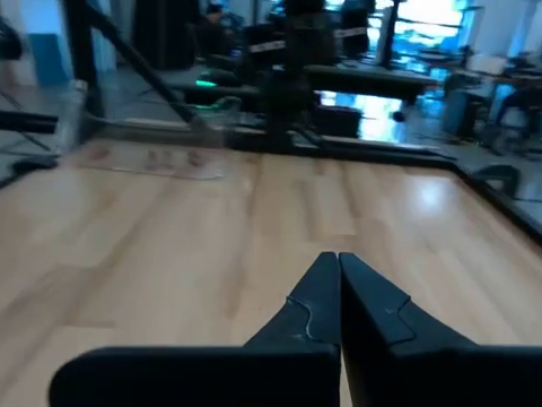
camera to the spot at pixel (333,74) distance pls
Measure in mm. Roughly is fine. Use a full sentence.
The picture puts the spot at pixel (333,74) at a depth of 977 millimetres.
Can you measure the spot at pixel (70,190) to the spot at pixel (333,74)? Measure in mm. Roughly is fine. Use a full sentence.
The straight-line distance between the spot at pixel (70,190) and the spot at pixel (333,74) is 715 millimetres.
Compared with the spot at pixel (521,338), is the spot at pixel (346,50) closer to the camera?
no
